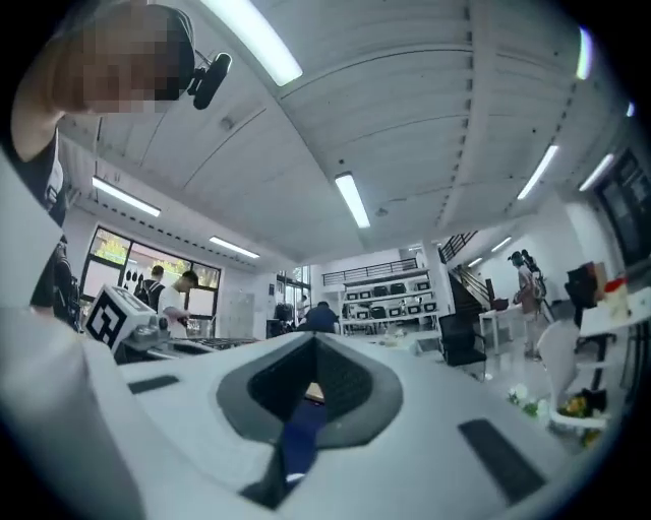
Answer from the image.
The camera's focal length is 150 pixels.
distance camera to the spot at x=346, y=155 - 1.6m
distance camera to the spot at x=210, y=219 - 2.2m
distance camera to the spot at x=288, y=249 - 3.9m
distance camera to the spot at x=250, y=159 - 1.5m
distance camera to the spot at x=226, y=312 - 3.8m
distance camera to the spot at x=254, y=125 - 1.2m
